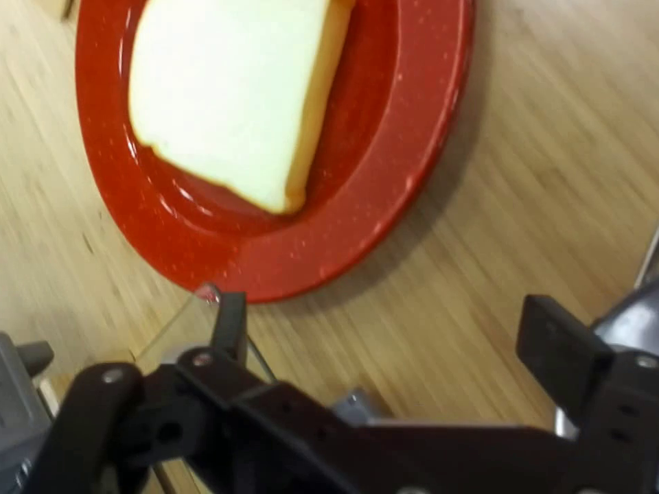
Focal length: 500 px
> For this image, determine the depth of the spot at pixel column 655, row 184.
18.9 cm
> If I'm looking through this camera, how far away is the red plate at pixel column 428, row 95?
20.7 cm
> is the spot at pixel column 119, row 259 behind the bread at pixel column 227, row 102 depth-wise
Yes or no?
Yes
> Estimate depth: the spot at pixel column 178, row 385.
10.9 cm
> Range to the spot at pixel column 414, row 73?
21.2 cm
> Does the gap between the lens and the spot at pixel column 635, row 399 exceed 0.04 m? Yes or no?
Yes
